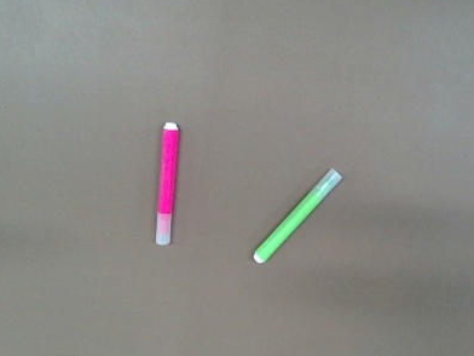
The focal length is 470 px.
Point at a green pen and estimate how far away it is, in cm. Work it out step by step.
Pixel: (333, 178)
Opposite edges: (256, 261), (337, 172)
Size in the image = sqrt((337 - 256)**2 + (261 - 172)**2) = 120 px
True size ~ 13.3 cm
Distance = focal length * true size / size in the image = 470 * 13.3 / 120 = 52.1 cm
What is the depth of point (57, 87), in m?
0.486
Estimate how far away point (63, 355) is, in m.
0.554
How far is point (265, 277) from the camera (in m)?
0.537
